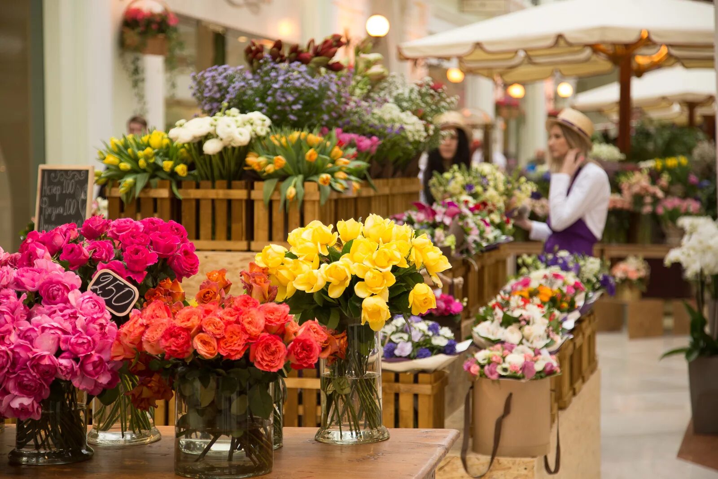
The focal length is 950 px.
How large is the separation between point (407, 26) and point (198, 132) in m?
10.9

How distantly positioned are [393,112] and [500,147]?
15740 mm

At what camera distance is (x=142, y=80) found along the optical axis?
26.8 ft

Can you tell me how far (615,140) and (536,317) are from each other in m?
9.67

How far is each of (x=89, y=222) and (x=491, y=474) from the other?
1.68m

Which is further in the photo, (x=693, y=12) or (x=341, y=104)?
(x=693, y=12)

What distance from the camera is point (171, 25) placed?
7980 millimetres

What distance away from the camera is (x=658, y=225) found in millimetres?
9266

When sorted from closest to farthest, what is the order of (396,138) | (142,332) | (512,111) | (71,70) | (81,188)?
(142,332), (81,188), (396,138), (71,70), (512,111)

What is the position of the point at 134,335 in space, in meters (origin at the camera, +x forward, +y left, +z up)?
(1.68, 0.40, -0.17)

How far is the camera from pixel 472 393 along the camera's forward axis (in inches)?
126

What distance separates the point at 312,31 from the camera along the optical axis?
37.4 feet

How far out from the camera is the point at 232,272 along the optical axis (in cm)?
340

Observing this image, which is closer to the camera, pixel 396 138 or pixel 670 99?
pixel 396 138

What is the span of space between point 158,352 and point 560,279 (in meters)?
2.77

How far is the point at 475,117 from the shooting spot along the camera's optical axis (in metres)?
14.5

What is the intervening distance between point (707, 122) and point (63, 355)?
23.0 m

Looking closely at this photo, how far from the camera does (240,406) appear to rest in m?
1.68

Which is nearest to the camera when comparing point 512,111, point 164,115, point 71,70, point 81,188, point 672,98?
point 81,188

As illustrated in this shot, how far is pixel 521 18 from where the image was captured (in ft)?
28.9

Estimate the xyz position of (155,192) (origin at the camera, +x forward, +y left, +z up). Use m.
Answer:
(3.46, 0.74, 0.17)

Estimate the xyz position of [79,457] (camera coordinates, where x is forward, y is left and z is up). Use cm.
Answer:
(182, 54, -42)

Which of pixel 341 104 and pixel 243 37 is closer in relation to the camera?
pixel 341 104
